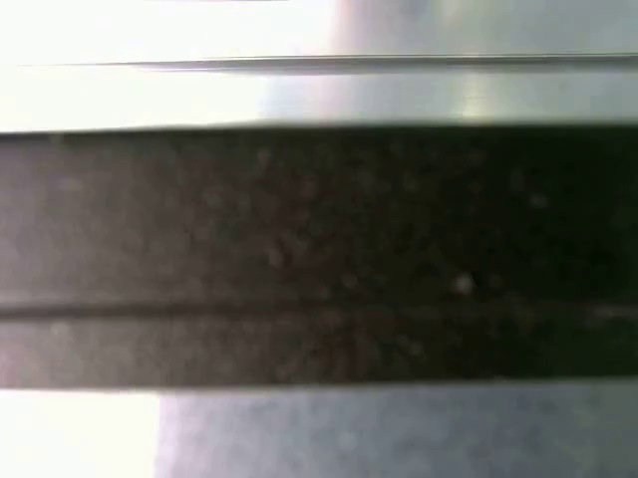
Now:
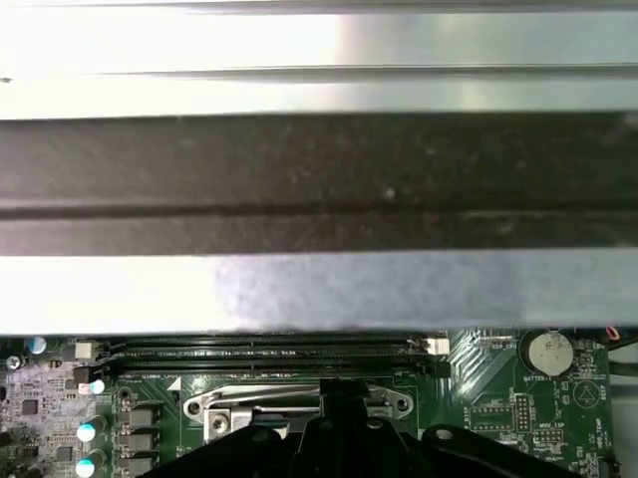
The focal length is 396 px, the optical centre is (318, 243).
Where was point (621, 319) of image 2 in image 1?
out of view
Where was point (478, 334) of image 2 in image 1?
hidden
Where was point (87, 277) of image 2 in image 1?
out of view
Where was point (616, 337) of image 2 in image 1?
out of view
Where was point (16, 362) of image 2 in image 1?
out of view
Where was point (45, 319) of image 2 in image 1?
out of view
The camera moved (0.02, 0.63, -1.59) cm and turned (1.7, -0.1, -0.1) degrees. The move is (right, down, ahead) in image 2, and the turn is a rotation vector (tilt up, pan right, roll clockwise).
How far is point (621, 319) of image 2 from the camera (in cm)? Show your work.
Match in image 1: out of view, so can't triangulate
Estimated depth ≈ 3.4 cm
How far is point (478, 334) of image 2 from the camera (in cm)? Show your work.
Match in image 1: hidden, so can't triangulate
Estimated depth ≈ 18.0 cm
